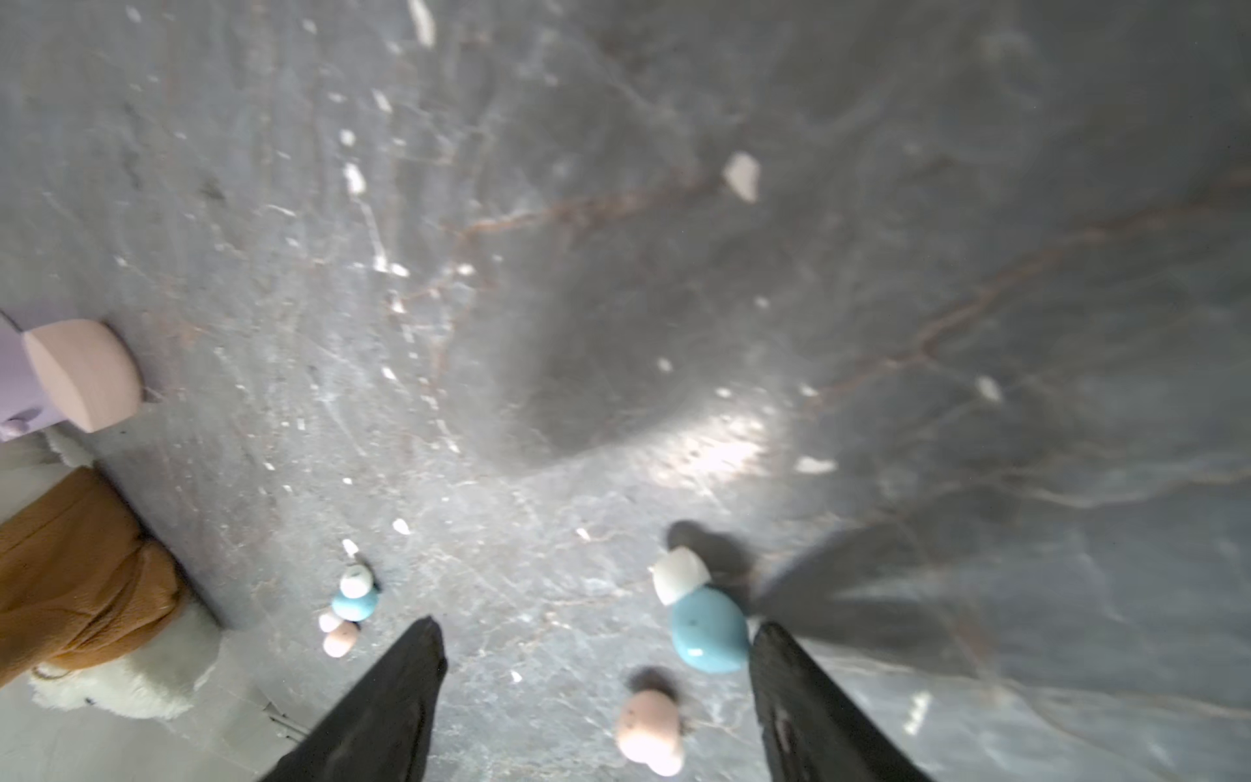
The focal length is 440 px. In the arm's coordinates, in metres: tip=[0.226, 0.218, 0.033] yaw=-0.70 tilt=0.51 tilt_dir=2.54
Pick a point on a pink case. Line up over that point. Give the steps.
Pink case: at (81, 375)
Going straight down, the gripper lands at: (637, 562)
Offset right in the picture: about -0.268 m
Offset up in the picture: about -0.003 m
Picture right, in the arm's axes = (cos(yaw), sin(yaw)) = (cos(-0.70), sin(-0.70)) = (0.765, -0.644)
Picture up, in the arm's axes = (-sin(yaw), cos(yaw)) = (0.644, 0.765)
Move = offset right * picture right + offset up * picture up = -0.268 * (0.765, -0.644) + (-0.003) * (0.644, 0.765) = (-0.207, 0.170) m
Target = tip + move = (0.226, 0.218) + (-0.207, 0.170) = (0.019, 0.388) m
Length of the move = sqrt((-0.207)^2 + 0.170^2) = 0.268 m
Lined up before moving (within 0.02 m)? 0.268 >= 0.02, so no
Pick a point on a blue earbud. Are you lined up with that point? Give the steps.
Blue earbud: at (708, 631)
Going straight down, the gripper lands at: (637, 562)
Offset right in the picture: about 0.021 m
Offset up in the picture: about 0.000 m
Picture right, in the arm's axes = (cos(yaw), sin(yaw)) = (cos(-0.70), sin(-0.70)) = (0.765, -0.644)
Picture up, in the arm's axes = (-sin(yaw), cos(yaw)) = (0.644, 0.765)
Move = offset right * picture right + offset up * picture up = 0.021 * (0.765, -0.644) + 0.000 * (0.644, 0.765) = (0.016, -0.014) m
Target = tip + move = (0.226, 0.218) + (0.016, -0.014) = (0.242, 0.204) m
Length of the move = sqrt(0.016^2 + (-0.014)^2) = 0.021 m
Lined up (within 0.02 m)? 0.021 >= 0.02, so no
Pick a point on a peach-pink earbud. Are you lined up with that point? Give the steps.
Peach-pink earbud: at (650, 732)
Going straight down, the gripper lands at: (637, 562)
Offset right in the picture: about 0.012 m
Offset up in the picture: about -0.048 m
Picture right, in the arm's axes = (cos(yaw), sin(yaw)) = (cos(-0.70), sin(-0.70)) = (0.765, -0.644)
Picture up, in the arm's axes = (-sin(yaw), cos(yaw)) = (0.644, 0.765)
Move = offset right * picture right + offset up * picture up = 0.012 * (0.765, -0.644) + (-0.048) * (0.644, 0.765) = (-0.022, -0.044) m
Target = tip + move = (0.226, 0.218) + (-0.022, -0.044) = (0.204, 0.174) m
Length of the move = sqrt((-0.022)^2 + (-0.044)^2) = 0.049 m
Lined up (within 0.02 m)? 0.049 >= 0.02, so no
